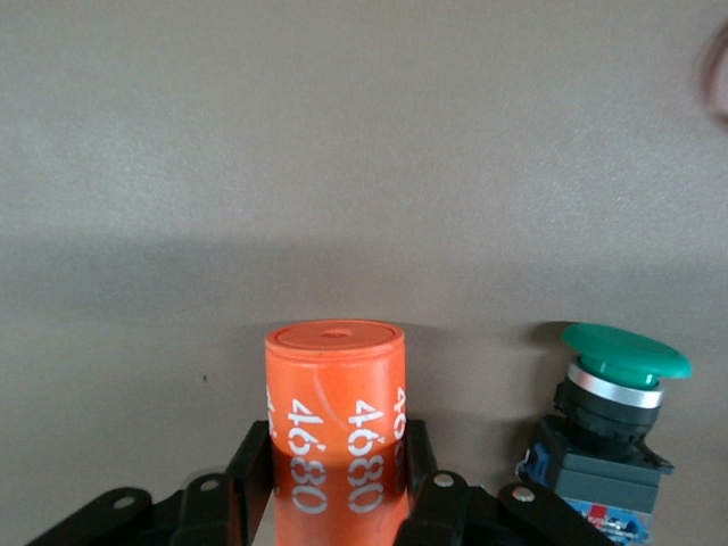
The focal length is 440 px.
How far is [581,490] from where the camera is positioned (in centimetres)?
14.2

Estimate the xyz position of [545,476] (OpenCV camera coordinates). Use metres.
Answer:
(0.061, 0.068, 0.150)

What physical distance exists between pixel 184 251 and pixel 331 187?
6.2 cm

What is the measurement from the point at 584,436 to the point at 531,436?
0.079 ft

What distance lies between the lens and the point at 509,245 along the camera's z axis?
162 millimetres

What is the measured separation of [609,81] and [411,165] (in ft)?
0.246

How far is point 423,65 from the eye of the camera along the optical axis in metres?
0.157

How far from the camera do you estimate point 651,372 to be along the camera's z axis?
5.43 inches

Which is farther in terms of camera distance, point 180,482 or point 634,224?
point 180,482

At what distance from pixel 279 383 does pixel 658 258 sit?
5.53 inches

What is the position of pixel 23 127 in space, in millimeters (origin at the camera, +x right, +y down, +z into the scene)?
(-132, -58, 168)

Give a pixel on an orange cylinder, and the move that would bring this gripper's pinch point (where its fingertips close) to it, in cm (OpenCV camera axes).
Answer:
(337, 398), offset (0.2, -2.7, -3.7)

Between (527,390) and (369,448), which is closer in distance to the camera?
(369,448)

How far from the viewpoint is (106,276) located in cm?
17.2

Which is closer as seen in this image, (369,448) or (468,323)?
(369,448)

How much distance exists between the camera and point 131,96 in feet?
0.538

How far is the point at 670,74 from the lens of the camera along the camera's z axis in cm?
15.2

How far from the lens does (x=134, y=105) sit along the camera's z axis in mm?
164
